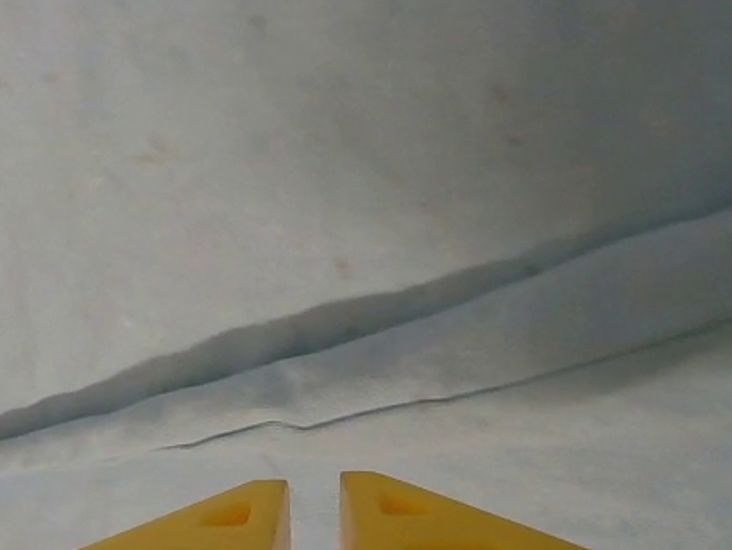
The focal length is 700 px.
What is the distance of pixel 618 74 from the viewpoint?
95 mm

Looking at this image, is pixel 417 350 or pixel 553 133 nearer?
pixel 553 133

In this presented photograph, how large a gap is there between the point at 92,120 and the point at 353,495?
0.362 ft

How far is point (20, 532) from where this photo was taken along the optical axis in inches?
11.29

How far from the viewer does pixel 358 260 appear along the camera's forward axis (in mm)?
131

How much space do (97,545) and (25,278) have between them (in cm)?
14.7

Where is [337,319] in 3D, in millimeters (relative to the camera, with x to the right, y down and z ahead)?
(-6, 9, 140)

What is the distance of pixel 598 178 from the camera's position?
0.335 feet

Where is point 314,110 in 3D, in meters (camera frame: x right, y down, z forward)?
(-0.009, -0.029, 0.122)

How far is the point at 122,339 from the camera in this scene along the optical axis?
0.18 m

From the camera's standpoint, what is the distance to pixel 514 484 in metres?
0.14

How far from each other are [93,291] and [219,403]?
0.154 feet

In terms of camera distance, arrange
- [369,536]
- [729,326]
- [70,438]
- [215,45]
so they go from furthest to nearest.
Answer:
[70,438] → [215,45] → [729,326] → [369,536]

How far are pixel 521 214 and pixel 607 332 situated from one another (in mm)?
22

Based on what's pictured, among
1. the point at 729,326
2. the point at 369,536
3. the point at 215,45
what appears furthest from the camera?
the point at 215,45

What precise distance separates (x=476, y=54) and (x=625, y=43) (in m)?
0.02

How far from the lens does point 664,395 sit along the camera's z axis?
111 mm

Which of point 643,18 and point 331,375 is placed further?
point 331,375

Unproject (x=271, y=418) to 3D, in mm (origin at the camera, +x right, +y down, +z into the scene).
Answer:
(-22, 33, 162)

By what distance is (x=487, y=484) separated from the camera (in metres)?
0.14

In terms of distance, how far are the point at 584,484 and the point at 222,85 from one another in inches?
3.83

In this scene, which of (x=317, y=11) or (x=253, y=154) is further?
(x=253, y=154)

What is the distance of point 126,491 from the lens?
0.22 metres
